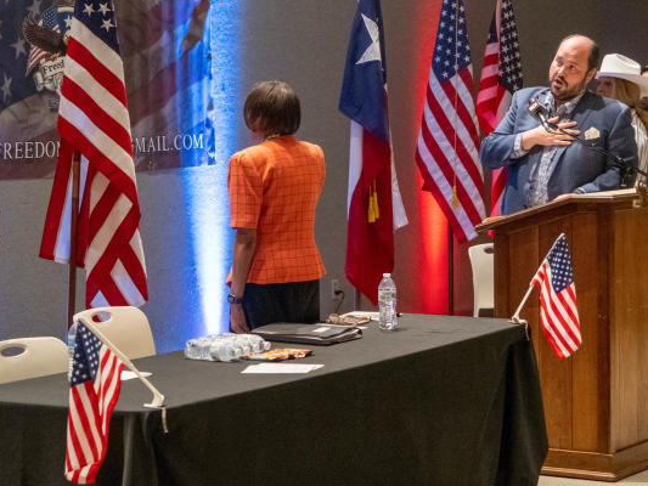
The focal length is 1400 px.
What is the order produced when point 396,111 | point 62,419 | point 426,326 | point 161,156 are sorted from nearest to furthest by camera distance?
point 62,419
point 426,326
point 161,156
point 396,111

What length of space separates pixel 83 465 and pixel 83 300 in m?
3.77

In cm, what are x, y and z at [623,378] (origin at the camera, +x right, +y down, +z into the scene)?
(119, 54, 559)

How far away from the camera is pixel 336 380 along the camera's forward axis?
13.2ft

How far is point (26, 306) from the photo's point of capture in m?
6.75

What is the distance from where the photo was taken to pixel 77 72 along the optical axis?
537 centimetres

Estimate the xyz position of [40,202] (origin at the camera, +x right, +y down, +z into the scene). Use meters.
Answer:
(-1.38, -0.20, 6.80)

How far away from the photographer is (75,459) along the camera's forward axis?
128 inches

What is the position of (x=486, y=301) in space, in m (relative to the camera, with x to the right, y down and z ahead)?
(0.82, 0.30, 7.07)

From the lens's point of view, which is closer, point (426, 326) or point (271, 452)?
point (271, 452)

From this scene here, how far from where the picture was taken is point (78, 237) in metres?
5.55

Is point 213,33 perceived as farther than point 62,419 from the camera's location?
Yes

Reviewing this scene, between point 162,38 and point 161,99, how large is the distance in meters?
0.33

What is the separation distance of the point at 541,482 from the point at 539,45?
229 inches

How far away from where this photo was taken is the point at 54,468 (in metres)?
3.50

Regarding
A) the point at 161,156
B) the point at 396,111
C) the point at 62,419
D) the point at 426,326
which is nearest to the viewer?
the point at 62,419

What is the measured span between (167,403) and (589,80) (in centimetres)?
307

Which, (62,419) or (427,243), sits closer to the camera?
(62,419)

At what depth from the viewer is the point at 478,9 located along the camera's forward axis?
10.0 metres

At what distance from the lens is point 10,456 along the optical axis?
3.57m

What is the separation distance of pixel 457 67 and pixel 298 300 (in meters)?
3.11

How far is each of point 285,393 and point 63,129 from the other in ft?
6.35

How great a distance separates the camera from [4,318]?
6642mm
